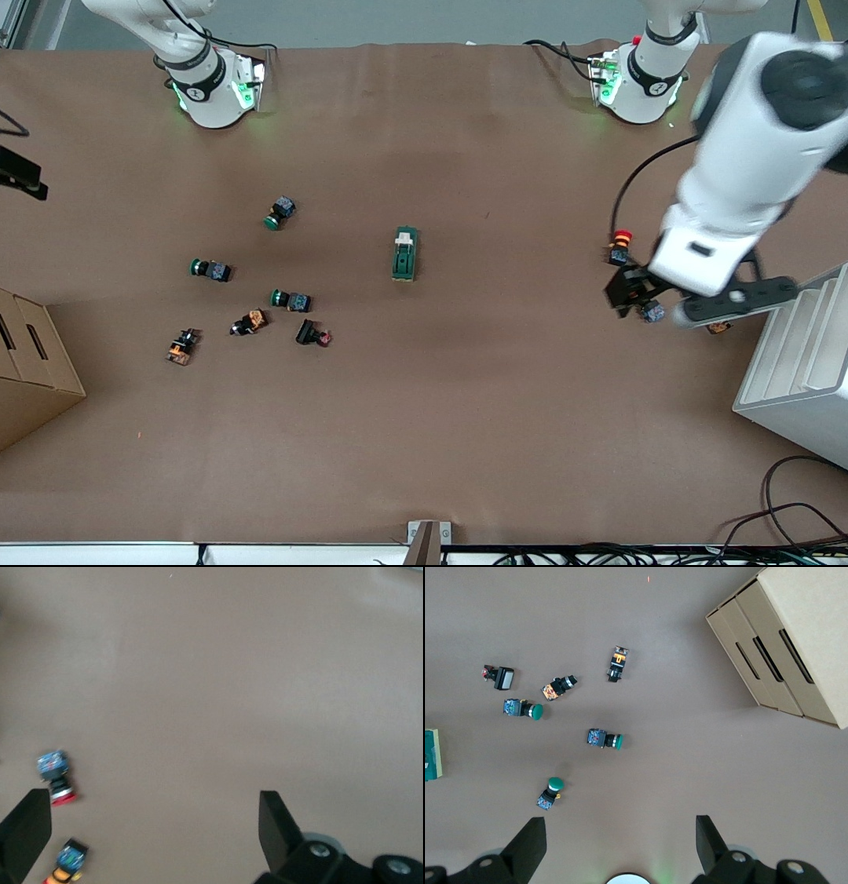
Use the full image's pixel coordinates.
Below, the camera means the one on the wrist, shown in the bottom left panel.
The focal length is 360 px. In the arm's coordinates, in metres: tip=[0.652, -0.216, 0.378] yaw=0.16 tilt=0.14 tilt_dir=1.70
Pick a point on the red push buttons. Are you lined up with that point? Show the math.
Red push buttons: at (55, 776)
Going straight down, the gripper lands at: (169, 730)
Offset right in the picture: about -0.169 m
Offset up in the picture: about -0.062 m
Picture right, in the arm's axes = (cos(yaw), sin(yaw)) = (cos(0.16), sin(0.16)) = (0.987, 0.159)
Picture up, in the arm's axes = (-sin(yaw), cos(yaw)) = (-0.159, 0.987)
Move = offset right * picture right + offset up * picture up = -0.169 * (0.987, 0.159) + (-0.062) * (-0.159, 0.987) = (-0.157, -0.088) m
Target = tip + move = (0.652, -0.216) + (-0.157, -0.088) = (0.495, -0.304) m
Distance to move = sqrt((-0.157)^2 + (-0.088)^2) = 0.180 m
Lined up (within 0.02 m)? 0.180 >= 0.02, so no
